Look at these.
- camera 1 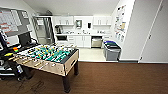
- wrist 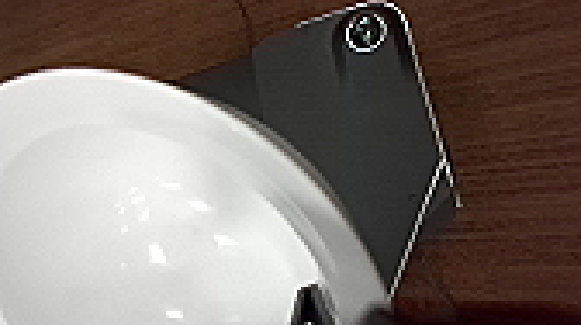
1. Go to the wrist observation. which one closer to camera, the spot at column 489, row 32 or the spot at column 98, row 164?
the spot at column 98, row 164
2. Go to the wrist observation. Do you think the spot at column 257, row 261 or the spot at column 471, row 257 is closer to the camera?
the spot at column 257, row 261
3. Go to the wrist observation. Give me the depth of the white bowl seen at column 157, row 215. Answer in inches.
about 6.0in
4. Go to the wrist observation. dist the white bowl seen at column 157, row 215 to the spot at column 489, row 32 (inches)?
about 25.8in
